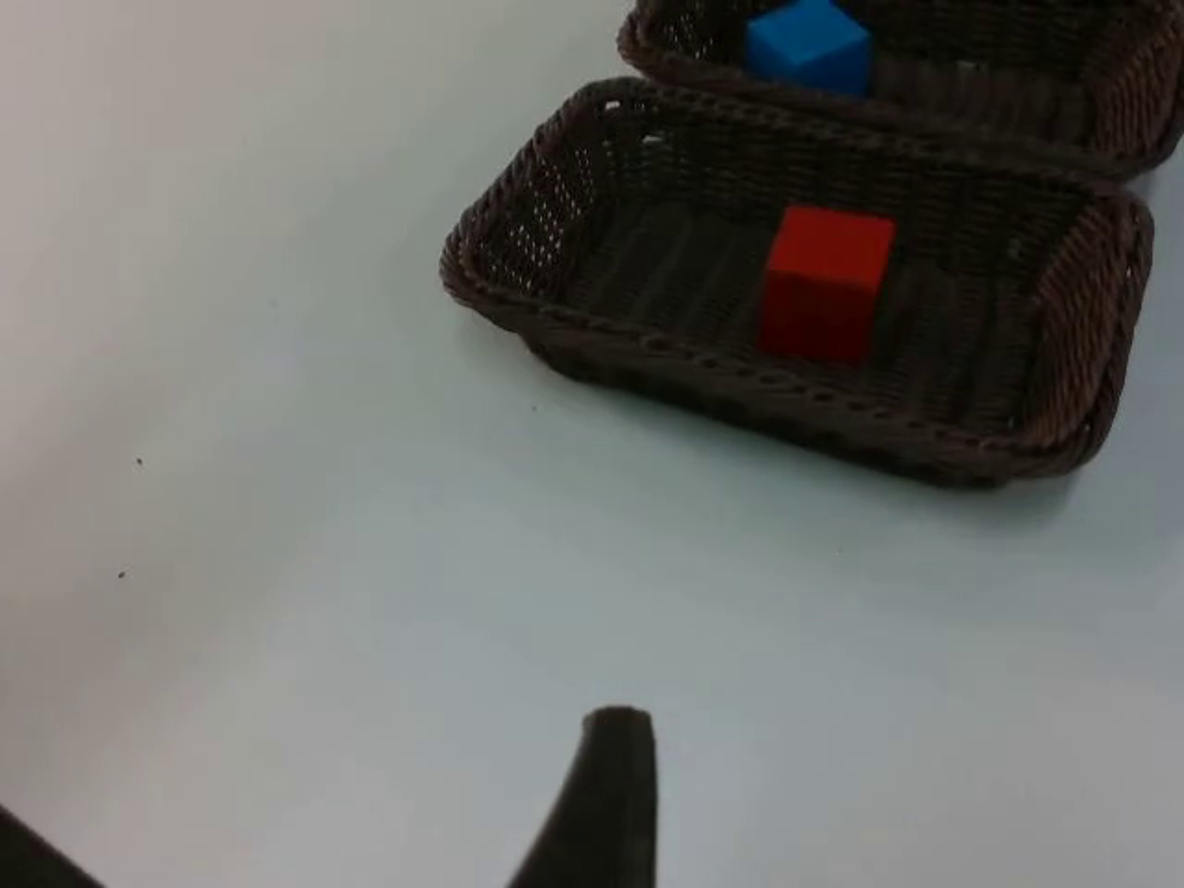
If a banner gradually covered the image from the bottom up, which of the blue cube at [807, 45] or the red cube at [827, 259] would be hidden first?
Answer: the red cube
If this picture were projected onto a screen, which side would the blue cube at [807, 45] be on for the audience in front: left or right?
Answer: right
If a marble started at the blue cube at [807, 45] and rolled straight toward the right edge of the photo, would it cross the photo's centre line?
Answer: no
